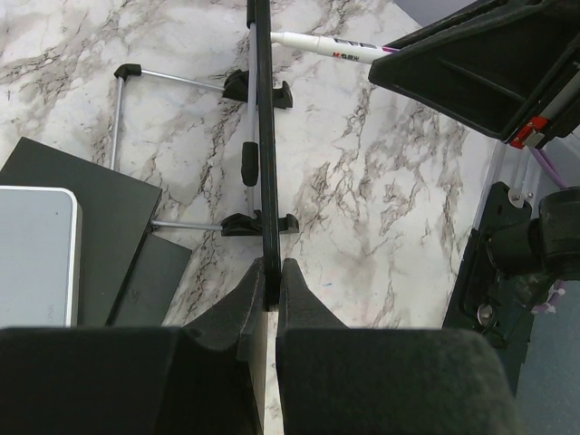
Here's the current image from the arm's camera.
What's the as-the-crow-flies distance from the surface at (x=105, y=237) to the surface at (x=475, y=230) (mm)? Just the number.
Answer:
419
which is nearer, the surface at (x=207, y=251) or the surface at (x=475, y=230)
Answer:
surface at (x=207, y=251)
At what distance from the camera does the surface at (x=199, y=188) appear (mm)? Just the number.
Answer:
334
